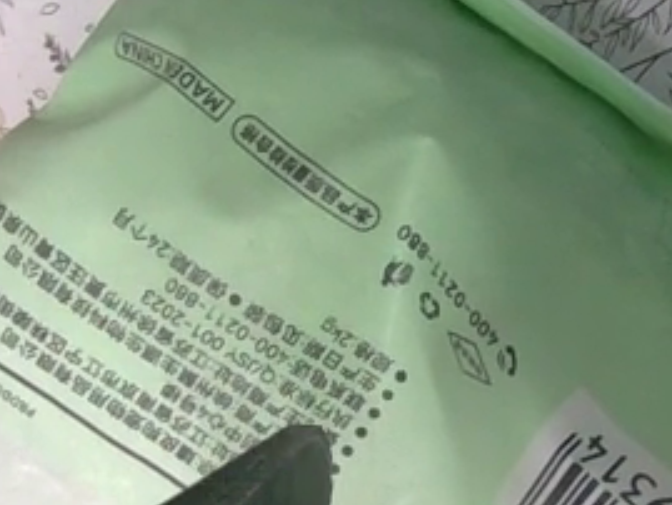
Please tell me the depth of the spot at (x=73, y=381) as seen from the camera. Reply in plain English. From the lens, the spot at (x=73, y=381) is about 19.6 cm away.
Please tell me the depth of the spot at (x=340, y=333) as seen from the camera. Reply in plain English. From the lens, the spot at (x=340, y=333) is about 18.4 cm away.
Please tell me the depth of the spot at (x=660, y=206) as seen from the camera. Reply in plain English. From the lens, the spot at (x=660, y=206) is about 17.2 cm away.
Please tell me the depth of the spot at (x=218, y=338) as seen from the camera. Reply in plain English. From the lens, the spot at (x=218, y=338) is about 18.7 cm away.
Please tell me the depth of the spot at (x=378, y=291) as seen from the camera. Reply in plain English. From the lens, the spot at (x=378, y=291) is about 18.1 cm away.
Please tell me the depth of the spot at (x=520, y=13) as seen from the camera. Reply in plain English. From the lens, the spot at (x=520, y=13) is about 19.2 cm away.
